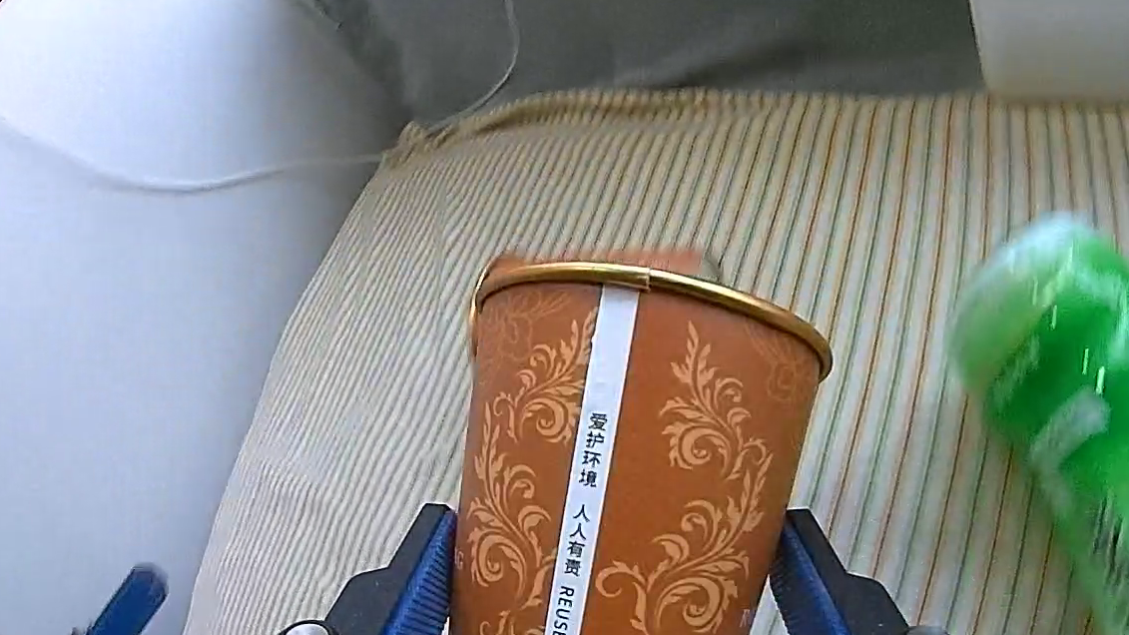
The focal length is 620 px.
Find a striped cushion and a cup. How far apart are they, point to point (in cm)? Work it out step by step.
Striped cushion: pixel (941, 508), depth ≈ 17.7 cm
Cup: pixel (642, 404), depth ≈ 8.8 cm
Difference in the image plane ≈ 11.2 cm
Depth difference = 17.7 − 8.8 = 8.9 cm
Straight-line distance = √(difference in the image plane² + depth difference²) = √(11.2² + 8.9²) = 14.3 cm
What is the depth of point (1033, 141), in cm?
21.4
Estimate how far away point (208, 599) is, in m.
0.367
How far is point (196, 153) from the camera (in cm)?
40.7
